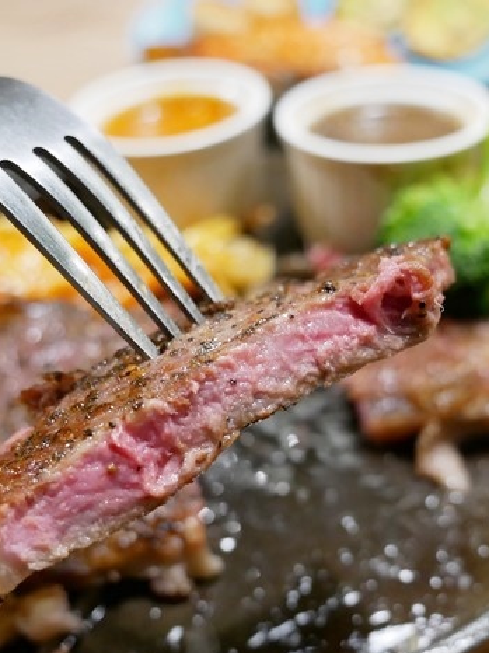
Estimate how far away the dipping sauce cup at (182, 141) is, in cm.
28.3
